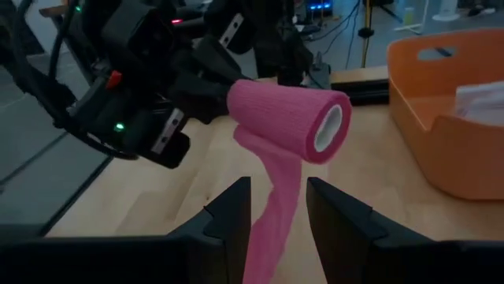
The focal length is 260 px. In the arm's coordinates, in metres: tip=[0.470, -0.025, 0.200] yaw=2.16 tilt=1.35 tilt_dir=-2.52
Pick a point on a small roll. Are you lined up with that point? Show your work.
Small roll: pixel (287, 118)
Going straight down, the gripper lands: below the picture
Offset right in the picture ≈ 0.010 m
Offset up in the picture ≈ 0.046 m
Picture right, in the arm's axes = (cos(yaw), sin(yaw)) = (cos(2.16), sin(2.16)) = (-0.556, 0.831)
Picture up, in the arm's axes = (-sin(yaw), cos(yaw)) = (-0.831, -0.556)
Move = offset right · picture right + offset up · picture up = 0.010 · (-0.556, 0.831) + 0.046 · (-0.831, -0.556) = (-0.044, -0.017) m
New position = tip + move = (0.470, -0.025) + (-0.044, -0.017) = (0.426, -0.042) m
Length of the move = √((-0.044)² + (-0.017)²) = 0.047 m
Lined up (within 0.02 m)? 0.047 ≥ 0.02, so no
